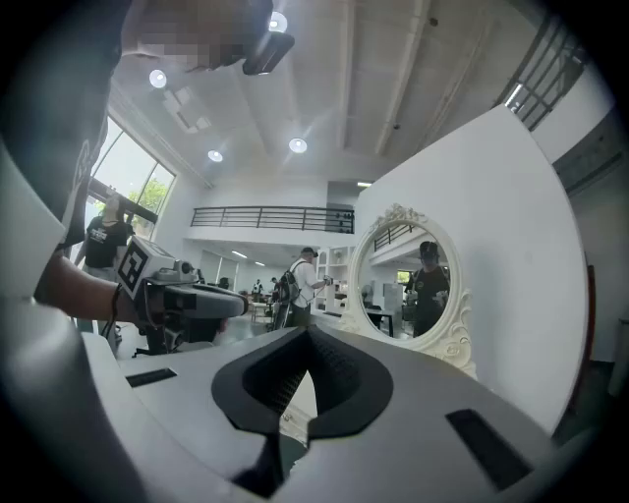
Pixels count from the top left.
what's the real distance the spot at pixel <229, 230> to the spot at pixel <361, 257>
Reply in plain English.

My estimate is 488 cm.

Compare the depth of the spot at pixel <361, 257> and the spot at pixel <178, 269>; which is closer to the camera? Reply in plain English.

The spot at pixel <178, 269> is nearer.

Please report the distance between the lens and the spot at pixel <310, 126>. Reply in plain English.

Looks like 362 cm.

